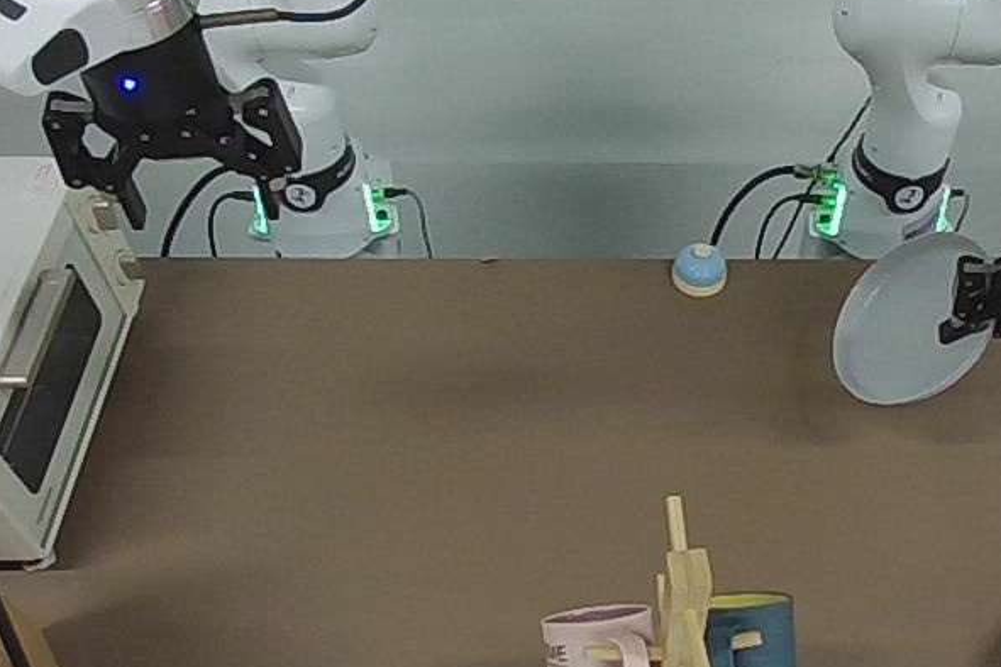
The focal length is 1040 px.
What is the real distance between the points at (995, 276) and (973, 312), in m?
0.060
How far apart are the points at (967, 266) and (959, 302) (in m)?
0.036
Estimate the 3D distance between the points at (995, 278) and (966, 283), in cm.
2.4
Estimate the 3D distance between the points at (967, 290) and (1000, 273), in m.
0.030
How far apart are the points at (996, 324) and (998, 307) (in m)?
0.036
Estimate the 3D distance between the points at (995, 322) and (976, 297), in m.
0.030
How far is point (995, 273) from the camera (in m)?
0.900
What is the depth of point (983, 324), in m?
0.973
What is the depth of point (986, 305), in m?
0.942
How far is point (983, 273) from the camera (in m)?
0.905
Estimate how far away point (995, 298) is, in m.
0.924
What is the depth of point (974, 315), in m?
0.948
